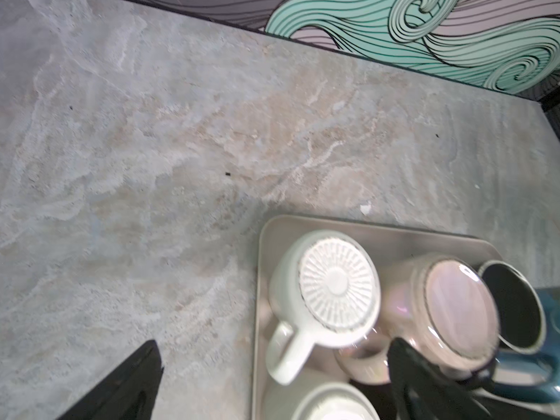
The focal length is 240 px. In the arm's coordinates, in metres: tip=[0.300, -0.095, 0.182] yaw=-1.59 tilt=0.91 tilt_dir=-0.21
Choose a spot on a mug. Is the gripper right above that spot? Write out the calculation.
Mug: at (314, 398)
Going straight down, the gripper lands at: (234, 333)
Error right in the picture ≈ 0.057 m
Error up in the picture ≈ -0.041 m
Picture right, in the arm's axes = (cos(yaw), sin(yaw)) = (cos(-1.59), sin(-1.59)) = (-0.019, -1.000)
Picture up, in the arm's axes = (-sin(yaw), cos(yaw)) = (1.000, -0.019)
Move = error right · picture right + error up · picture up = 0.057 · (-0.019, -1.000) + (-0.041) · (1.000, -0.019) = (-0.042, -0.056) m
Target = tip + move = (0.300, -0.095) + (-0.042, -0.056) = (0.258, -0.151) m
Distance to move = √((-0.042)² + (-0.056)²) = 0.070 m
Lined up (within 0.02 m)? 0.070 ≥ 0.02, so no
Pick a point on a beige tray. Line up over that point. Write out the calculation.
Beige tray: at (390, 243)
Going straight down, the gripper lands at: (234, 333)
Error right in the picture ≈ 0.212 m
Error up in the picture ≈ 0.104 m
Picture right, in the arm's axes = (cos(yaw), sin(yaw)) = (cos(-1.59), sin(-1.59)) = (-0.019, -1.000)
Picture up, in the arm's axes = (-sin(yaw), cos(yaw)) = (1.000, -0.019)
Move = error right · picture right + error up · picture up = 0.212 · (-0.019, -1.000) + 0.104 · (1.000, -0.019) = (0.100, -0.214) m
Target = tip + move = (0.300, -0.095) + (0.100, -0.214) = (0.400, -0.309) m
Distance to move = √(0.100² + (-0.214)²) = 0.236 m
Lined up before the move (within 0.02 m)? 0.236 ≥ 0.02, so no
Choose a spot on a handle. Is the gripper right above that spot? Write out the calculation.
Handle: at (283, 367)
Going straight down, the gripper lands at: (234, 333)
Error right in the picture ≈ 0.032 m
Error up in the picture ≈ -0.020 m
Picture right, in the arm's axes = (cos(yaw), sin(yaw)) = (cos(-1.59), sin(-1.59)) = (-0.019, -1.000)
Picture up, in the arm's axes = (-sin(yaw), cos(yaw)) = (1.000, -0.019)
Move = error right · picture right + error up · picture up = 0.032 · (-0.019, -1.000) + (-0.020) · (1.000, -0.019) = (-0.021, -0.032) m
Target = tip + move = (0.300, -0.095) + (-0.021, -0.032) = (0.279, -0.127) m
Distance to move = √((-0.021)² + (-0.032)²) = 0.038 m
Lined up (within 0.02 m)? 0.038 ≥ 0.02, so no
